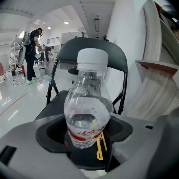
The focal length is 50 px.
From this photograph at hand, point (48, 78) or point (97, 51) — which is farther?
point (48, 78)

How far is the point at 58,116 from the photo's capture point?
0.061m

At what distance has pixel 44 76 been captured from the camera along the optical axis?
1466mm

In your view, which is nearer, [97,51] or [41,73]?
[97,51]

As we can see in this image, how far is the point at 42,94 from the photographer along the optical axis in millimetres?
791

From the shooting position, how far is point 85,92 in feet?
0.179

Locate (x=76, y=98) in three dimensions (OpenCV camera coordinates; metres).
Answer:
(-0.013, 0.010, 0.055)

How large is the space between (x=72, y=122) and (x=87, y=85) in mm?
47

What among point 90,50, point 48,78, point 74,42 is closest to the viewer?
point 90,50

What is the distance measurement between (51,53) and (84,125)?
15.409ft

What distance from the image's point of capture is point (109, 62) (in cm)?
28.6

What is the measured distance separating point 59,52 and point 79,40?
0.144 metres

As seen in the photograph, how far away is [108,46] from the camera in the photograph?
263 millimetres

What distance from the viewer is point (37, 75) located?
138.4 centimetres

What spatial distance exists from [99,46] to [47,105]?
0.464m

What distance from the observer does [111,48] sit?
0.867 ft

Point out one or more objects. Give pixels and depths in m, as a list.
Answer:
- bottle (87, 115): 0.053 m

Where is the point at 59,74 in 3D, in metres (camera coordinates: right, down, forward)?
(-0.967, -0.486, 1.528)
